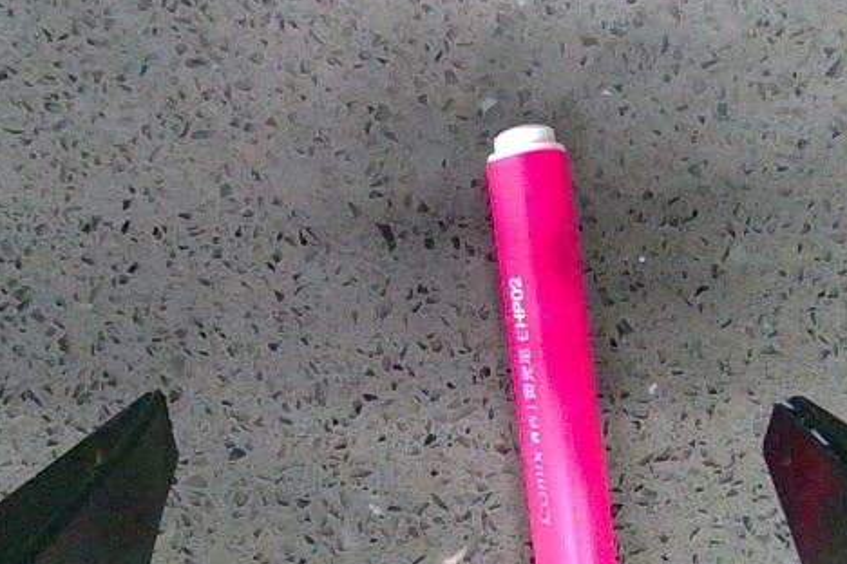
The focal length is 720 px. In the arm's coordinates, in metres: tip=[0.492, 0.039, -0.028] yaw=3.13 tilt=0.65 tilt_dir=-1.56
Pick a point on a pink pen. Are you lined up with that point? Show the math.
Pink pen: pixel (554, 409)
Where the gripper would land if lowered vertically: (441, 397)
Error right in the image ≈ 0.020 m
Error up in the image ≈ -0.002 m
Image right, in the arm's axes = (cos(yaw), sin(yaw)) = (cos(3.13), sin(3.13)) = (-1.000, 0.012)
Image up, in the arm's axes = (-sin(yaw), cos(yaw)) = (-0.012, -1.000)
Move = error right · image right + error up · image up = 0.020 · (-1.000, 0.012) + (-0.002) · (-0.012, -1.000) = (-0.020, 0.002) m
Goal = tip + move = (0.492, 0.039) + (-0.020, 0.002) = (0.472, 0.041) m
Length of the move = √((-0.020)² + 0.002²) = 0.02010 m
Lined up (within 0.02 m)? 0.02010 ≥ 0.02, so no
